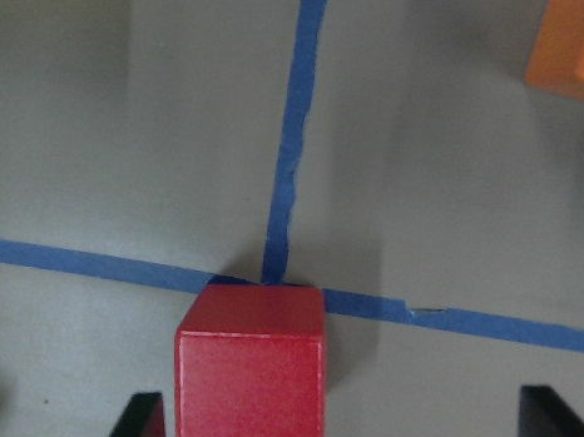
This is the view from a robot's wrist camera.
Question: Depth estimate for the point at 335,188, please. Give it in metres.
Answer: I'd say 0.228 metres.

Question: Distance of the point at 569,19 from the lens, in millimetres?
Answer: Roughly 187 millimetres from the viewpoint.

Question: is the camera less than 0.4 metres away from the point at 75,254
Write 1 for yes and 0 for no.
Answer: 1

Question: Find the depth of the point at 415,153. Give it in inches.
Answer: Approximately 8.8 inches.

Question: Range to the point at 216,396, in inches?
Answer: It's roughly 7.6 inches from the lens.

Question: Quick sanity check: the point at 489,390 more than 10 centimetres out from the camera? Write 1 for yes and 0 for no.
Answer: 1

